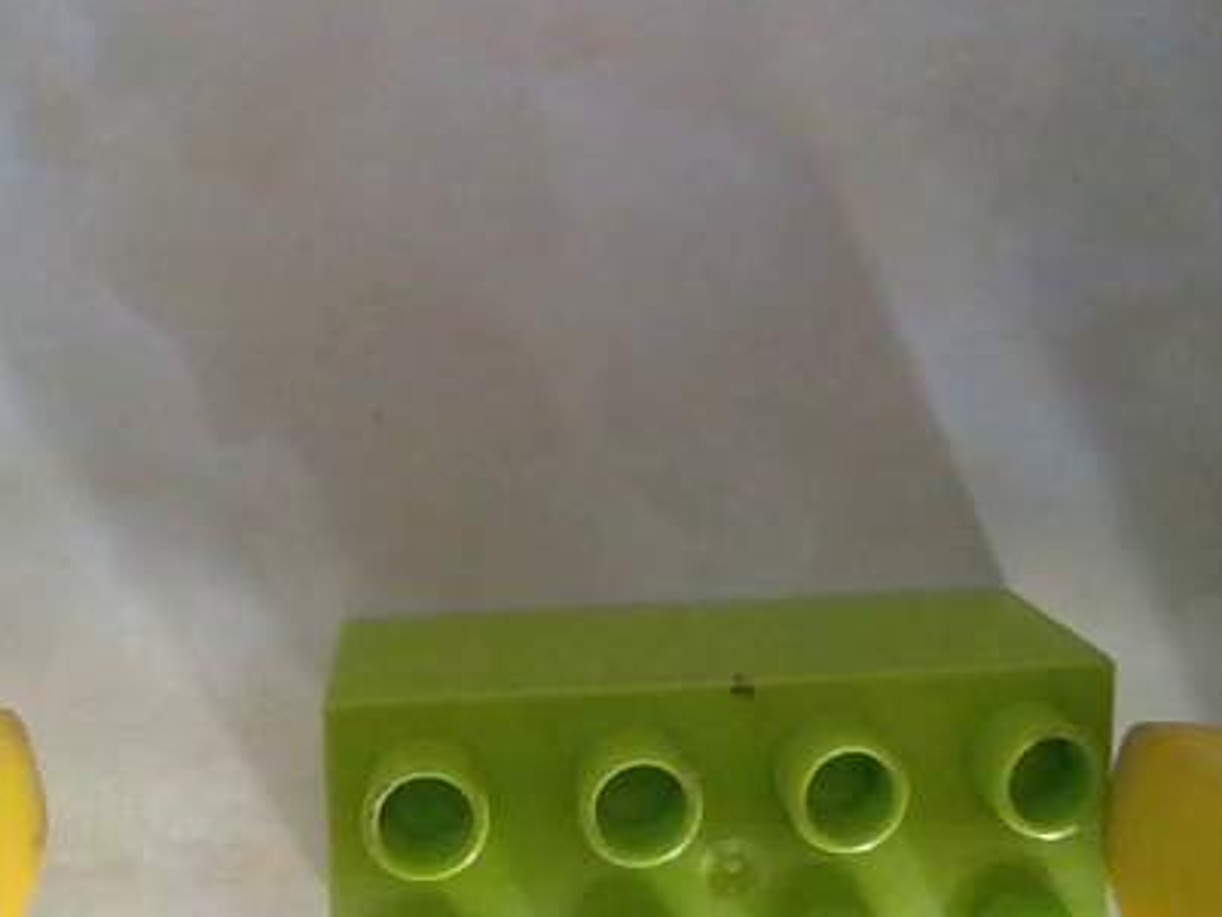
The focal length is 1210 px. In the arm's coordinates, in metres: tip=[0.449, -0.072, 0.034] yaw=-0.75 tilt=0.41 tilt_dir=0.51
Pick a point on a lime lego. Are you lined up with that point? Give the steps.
Lime lego: pixel (722, 820)
Going straight down, the gripper lands at: (573, 778)
Offset right in the picture ≈ 0.012 m
Offset up in the picture ≈ -0.003 m
Picture right, in the arm's axes = (cos(yaw), sin(yaw)) = (cos(-0.75), sin(-0.75)) = (0.732, -0.682)
Picture up, in the arm's axes = (-sin(yaw), cos(yaw)) = (0.682, 0.732)
Move = offset right × picture right + offset up × picture up = 0.012 × (0.732, -0.682) + (-0.003) × (0.682, 0.732) = (0.007, -0.010) m
New position = tip + move = (0.449, -0.072) + (0.007, -0.010) = (0.456, -0.082) m
Distance to move = √(0.007² + (-0.010)²) = 0.012 m
Lined up (within 0.02 m)? 0.012 < 0.02, so yes
